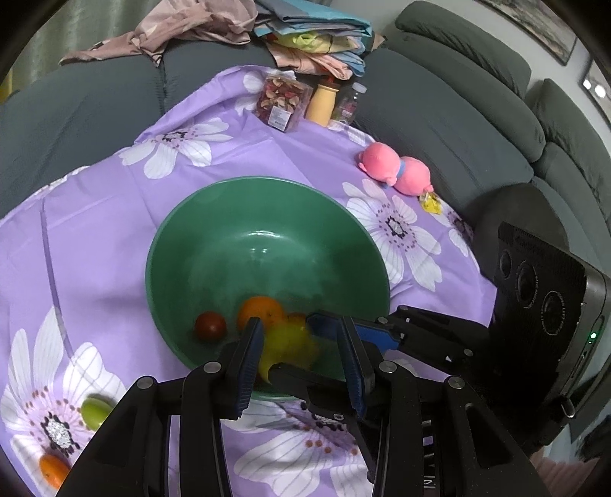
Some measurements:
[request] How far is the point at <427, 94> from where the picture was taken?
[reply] Maybe 49.5 cm.
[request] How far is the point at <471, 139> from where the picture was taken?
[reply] Maybe 47.2 cm.
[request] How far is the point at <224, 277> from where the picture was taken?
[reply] Maybe 23.5 cm.
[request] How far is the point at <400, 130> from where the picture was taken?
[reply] Maybe 53.6 cm.
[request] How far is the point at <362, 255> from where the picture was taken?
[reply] Maybe 23.4 cm.
